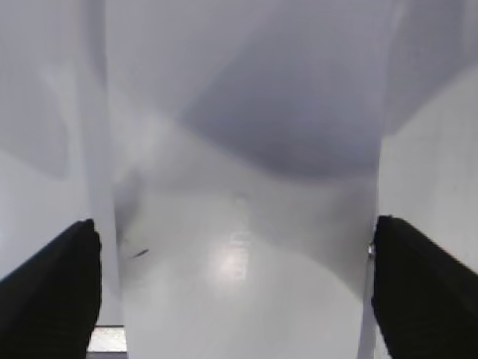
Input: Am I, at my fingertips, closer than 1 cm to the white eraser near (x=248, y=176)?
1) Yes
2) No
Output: 2) No
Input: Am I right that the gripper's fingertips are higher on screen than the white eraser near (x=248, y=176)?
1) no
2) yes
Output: 1) no
